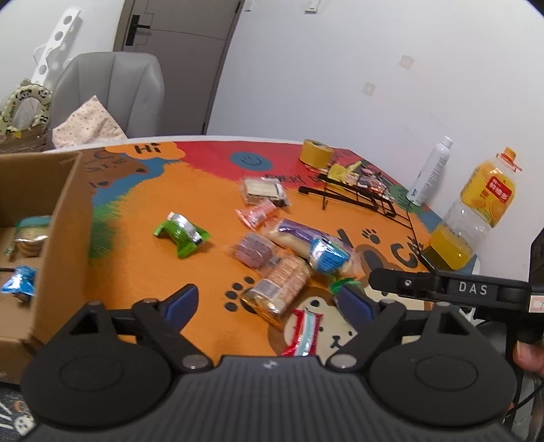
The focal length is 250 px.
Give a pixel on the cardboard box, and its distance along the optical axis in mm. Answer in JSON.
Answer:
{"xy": [61, 211], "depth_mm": 143}

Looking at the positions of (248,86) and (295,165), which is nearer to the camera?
(295,165)

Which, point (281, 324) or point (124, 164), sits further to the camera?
point (124, 164)

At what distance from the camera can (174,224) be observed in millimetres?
276

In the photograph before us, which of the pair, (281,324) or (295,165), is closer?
(281,324)

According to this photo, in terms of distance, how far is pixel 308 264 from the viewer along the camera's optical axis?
0.333m

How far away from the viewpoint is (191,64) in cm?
158.2

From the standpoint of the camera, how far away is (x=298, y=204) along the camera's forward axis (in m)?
0.452

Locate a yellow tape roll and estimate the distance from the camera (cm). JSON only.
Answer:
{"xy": [315, 153], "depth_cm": 60.1}

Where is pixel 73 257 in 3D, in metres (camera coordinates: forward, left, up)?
(0.159, 0.159, -0.025)

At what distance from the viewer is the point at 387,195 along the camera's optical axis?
2.141 ft

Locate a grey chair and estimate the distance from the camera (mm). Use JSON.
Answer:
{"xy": [112, 92], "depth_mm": 762}

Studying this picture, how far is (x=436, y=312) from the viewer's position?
80 mm

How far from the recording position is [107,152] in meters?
0.402

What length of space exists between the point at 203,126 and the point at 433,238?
6.607ft

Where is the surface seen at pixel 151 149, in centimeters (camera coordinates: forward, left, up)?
(45.7, 23.9, 15.8)

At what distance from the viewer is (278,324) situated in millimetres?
241

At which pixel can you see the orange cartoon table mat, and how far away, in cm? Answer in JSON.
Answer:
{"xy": [211, 272], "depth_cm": 27.6}

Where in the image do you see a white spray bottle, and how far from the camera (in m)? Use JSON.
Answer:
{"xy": [430, 172], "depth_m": 0.628}

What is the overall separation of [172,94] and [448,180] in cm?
189.1

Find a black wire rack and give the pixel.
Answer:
(357, 197)

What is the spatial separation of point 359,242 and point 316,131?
2.784ft

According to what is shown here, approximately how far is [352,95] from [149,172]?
2.938 ft
